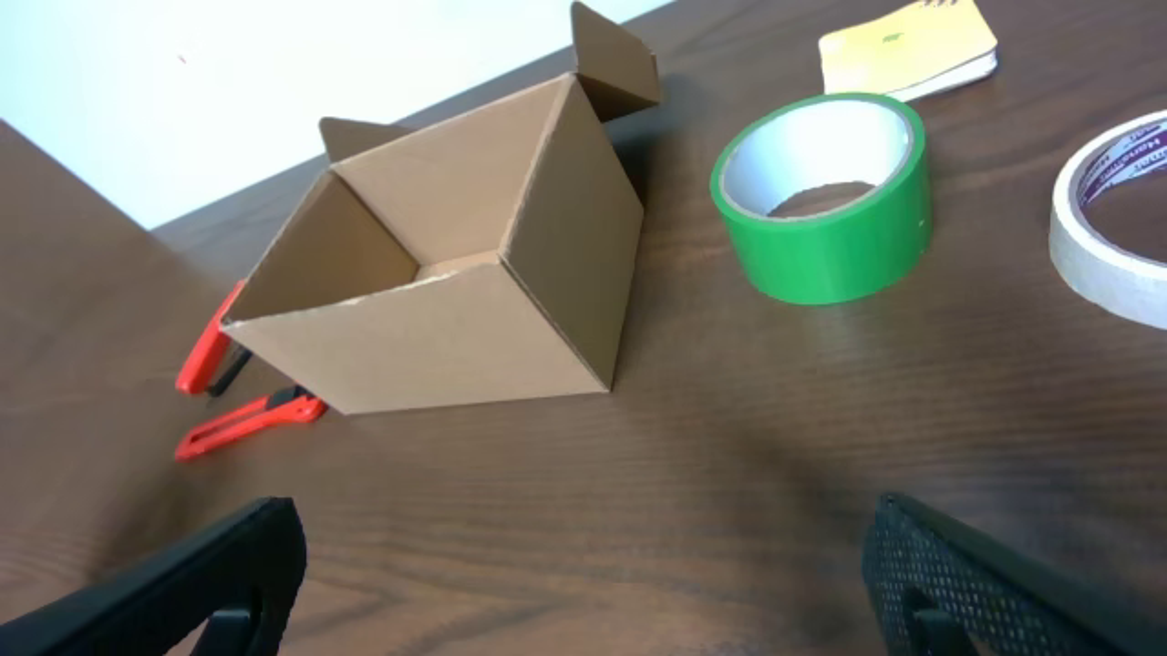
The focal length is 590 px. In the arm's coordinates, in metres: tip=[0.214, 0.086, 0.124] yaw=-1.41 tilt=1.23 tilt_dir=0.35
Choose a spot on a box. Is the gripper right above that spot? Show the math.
Box: pixel (434, 292)
Spot straight below the gripper: below the image
Offset right in the image ~ -0.090 m
Offset up in the image ~ 0.139 m
Image right, in the arm's axes = (cos(yaw), sin(yaw)) = (cos(-1.41), sin(-1.41)) = (0.160, -0.987)
Image up, in the arm's axes = (-sin(yaw), cos(yaw)) = (0.987, 0.160)
Move = offset right * image right + offset up * image up = -0.090 * (0.160, -0.987) + 0.139 * (0.987, 0.160) = (0.123, 0.111) m
Goal = tip + move = (0.214, 0.086) + (0.123, 0.111) = (0.337, 0.197) m
Distance to move = sqrt(0.123**2 + 0.111**2) = 0.166 m
Lined up (within 0.02 m)? 0.166 >= 0.02, so no
